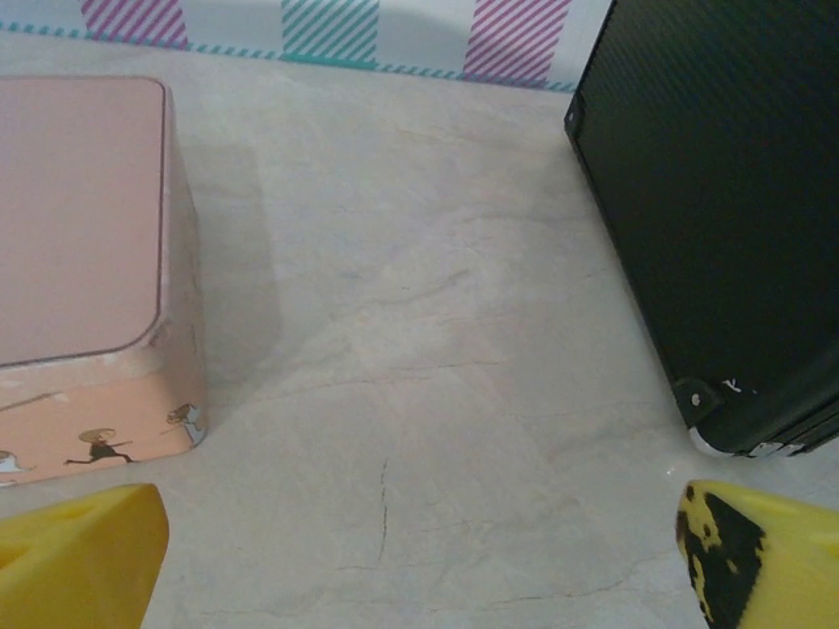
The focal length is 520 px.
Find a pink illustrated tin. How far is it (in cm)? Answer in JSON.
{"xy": [102, 389], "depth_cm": 17.8}
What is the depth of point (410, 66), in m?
0.508
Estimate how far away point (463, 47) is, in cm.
49.9
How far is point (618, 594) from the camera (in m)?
0.222
